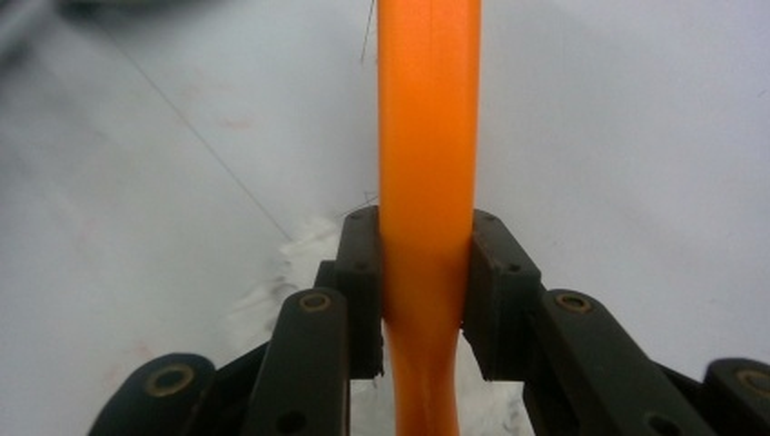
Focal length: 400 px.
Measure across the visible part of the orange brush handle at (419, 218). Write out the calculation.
Physical size ≈ 2.0 cm
Edge pixels: (380, 218), (471, 218)
Size in pixels = 471 - 380 = 91 px
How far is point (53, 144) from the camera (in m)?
0.234
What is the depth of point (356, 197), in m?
0.193
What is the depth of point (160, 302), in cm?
20.0
